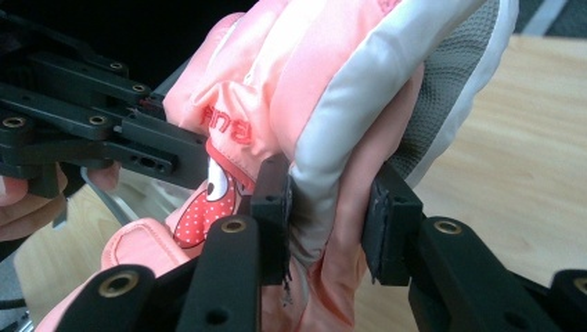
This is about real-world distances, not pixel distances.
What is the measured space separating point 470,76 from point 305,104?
0.062 meters

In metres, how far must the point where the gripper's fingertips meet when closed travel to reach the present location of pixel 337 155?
0.034

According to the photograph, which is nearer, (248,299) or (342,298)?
(248,299)

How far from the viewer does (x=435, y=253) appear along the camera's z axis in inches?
2.40

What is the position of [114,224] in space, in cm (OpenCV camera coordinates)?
(-23.2, 7.7, 38.9)

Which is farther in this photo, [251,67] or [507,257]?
[507,257]

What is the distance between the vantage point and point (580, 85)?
28.2 cm

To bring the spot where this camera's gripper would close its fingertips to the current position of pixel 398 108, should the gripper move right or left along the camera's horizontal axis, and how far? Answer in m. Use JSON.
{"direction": "right", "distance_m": 0.021}

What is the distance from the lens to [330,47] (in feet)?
0.260

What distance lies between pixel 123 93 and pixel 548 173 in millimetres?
312

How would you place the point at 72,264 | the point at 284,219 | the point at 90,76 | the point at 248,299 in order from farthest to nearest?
the point at 72,264 → the point at 90,76 → the point at 284,219 → the point at 248,299

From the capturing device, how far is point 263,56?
0.099m

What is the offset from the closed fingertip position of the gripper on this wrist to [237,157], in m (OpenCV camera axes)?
(-0.028, -0.009, -0.011)

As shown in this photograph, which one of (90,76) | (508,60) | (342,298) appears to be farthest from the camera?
(508,60)

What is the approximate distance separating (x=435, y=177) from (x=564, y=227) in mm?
96

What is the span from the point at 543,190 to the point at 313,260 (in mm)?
244

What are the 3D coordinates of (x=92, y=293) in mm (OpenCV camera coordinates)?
(-34, 21, 50)

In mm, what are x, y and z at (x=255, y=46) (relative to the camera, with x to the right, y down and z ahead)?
(-14, -43, 108)

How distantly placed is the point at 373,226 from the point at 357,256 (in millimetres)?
17

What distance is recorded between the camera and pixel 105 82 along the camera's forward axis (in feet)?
0.443

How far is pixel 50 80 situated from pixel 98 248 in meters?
0.311

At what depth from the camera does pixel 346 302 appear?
4.14 inches

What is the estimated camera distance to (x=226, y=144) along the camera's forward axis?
9.9 centimetres

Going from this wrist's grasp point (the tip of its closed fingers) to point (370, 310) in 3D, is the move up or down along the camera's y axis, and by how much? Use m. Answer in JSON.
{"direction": "down", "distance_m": 0.107}

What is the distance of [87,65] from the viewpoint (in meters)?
0.141

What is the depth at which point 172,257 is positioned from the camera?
0.092 meters
